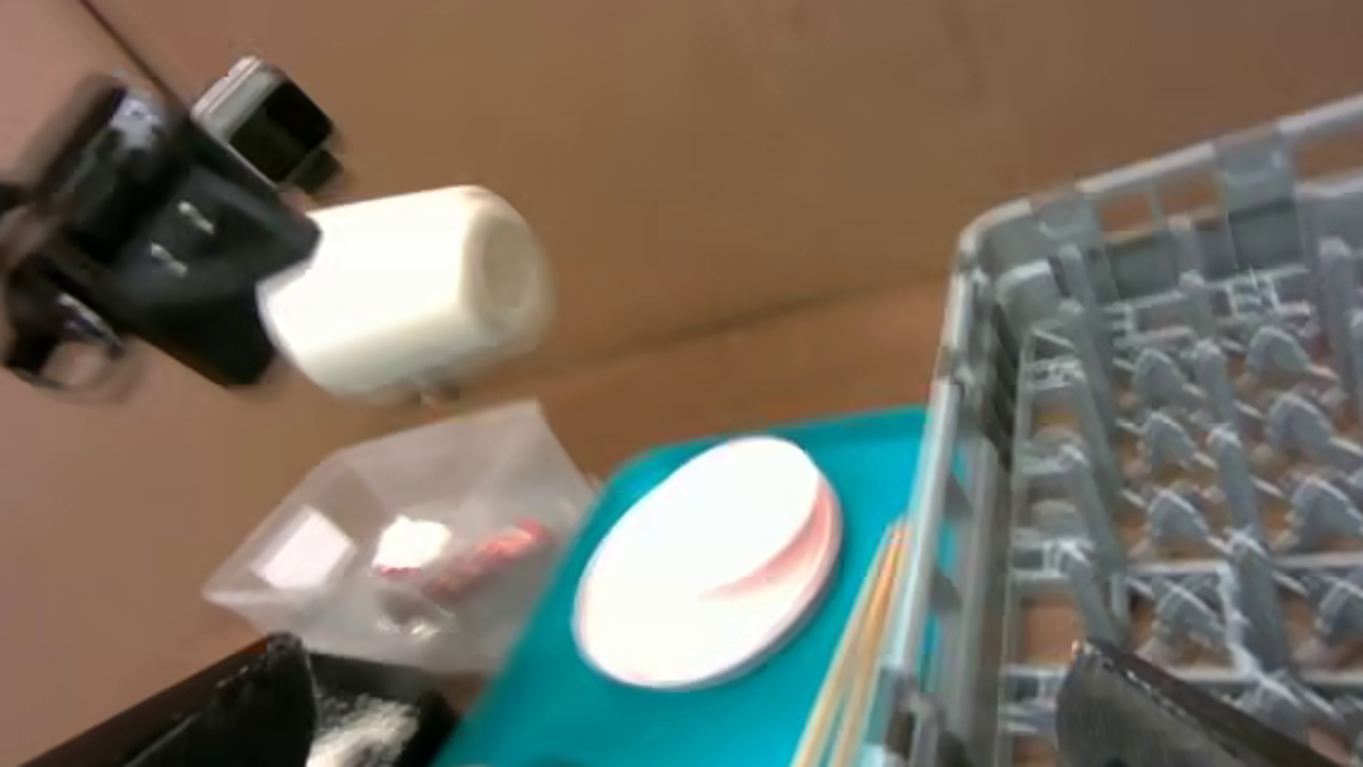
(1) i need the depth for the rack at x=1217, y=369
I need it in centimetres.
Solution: 40.9
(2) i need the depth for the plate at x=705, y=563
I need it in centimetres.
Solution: 48.5
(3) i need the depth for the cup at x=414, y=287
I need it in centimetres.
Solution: 27.1
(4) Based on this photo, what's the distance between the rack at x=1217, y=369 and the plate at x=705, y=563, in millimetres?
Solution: 303
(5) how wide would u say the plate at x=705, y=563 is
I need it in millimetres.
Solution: 182
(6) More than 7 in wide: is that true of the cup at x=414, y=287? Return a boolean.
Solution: false
